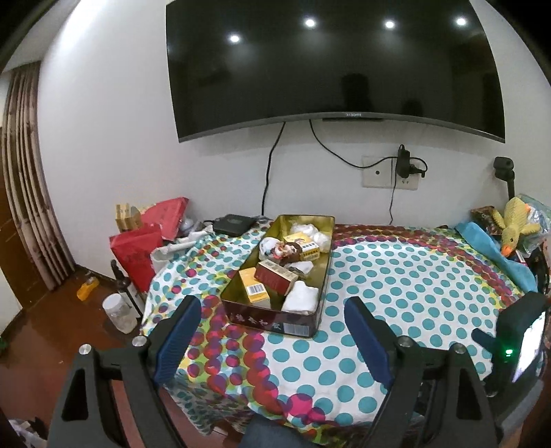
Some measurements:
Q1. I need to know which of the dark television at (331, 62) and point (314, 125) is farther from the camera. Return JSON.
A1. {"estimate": "point (314, 125)"}

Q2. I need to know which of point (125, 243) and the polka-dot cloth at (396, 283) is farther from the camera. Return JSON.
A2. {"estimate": "point (125, 243)"}

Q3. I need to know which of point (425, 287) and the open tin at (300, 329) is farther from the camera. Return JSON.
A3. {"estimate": "point (425, 287)"}

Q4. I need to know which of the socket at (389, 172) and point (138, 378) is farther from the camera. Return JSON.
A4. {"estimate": "socket at (389, 172)"}

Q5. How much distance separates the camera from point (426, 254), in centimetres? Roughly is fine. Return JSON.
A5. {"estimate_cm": 42}

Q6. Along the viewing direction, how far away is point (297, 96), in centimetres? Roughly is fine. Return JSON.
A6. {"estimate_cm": 40}

